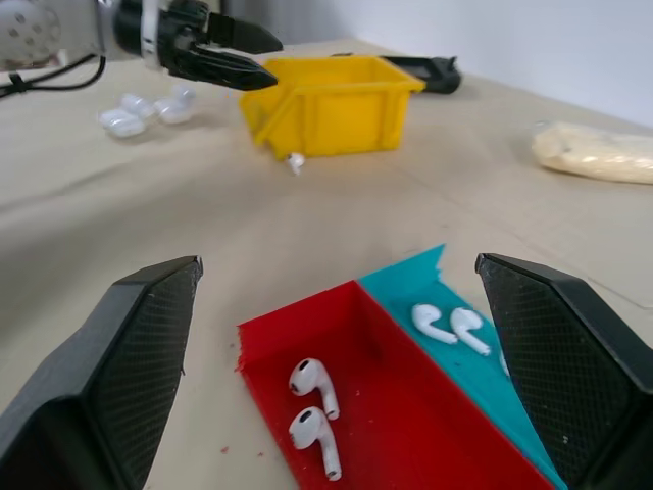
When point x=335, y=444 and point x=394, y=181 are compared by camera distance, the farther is point x=394, y=181.
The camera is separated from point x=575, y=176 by 43.6 centimeters.
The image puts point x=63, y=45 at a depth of 30.5 centimeters.
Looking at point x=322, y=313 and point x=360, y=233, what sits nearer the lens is point x=322, y=313.
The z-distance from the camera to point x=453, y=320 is 24.2 centimeters.
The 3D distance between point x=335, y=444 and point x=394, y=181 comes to 28.2 centimeters.
